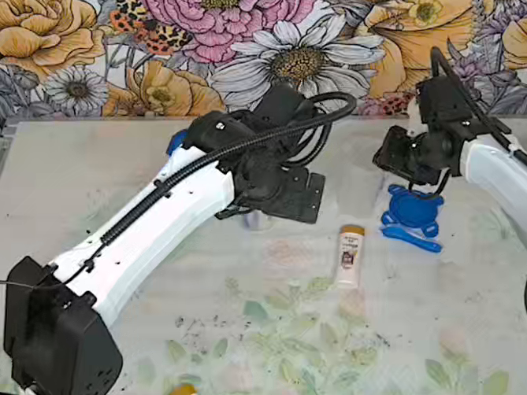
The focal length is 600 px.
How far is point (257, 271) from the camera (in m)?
1.016
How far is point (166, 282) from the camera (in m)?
0.997
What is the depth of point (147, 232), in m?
0.526
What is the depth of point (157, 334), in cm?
94.4
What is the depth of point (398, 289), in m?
0.989
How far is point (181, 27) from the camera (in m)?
1.104
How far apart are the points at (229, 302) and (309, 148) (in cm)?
37.3
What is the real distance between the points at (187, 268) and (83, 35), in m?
0.477
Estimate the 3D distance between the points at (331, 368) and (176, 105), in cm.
63.0
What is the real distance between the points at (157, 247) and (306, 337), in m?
0.475
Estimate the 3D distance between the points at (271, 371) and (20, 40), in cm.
75.4
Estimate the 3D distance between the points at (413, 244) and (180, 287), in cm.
40.9
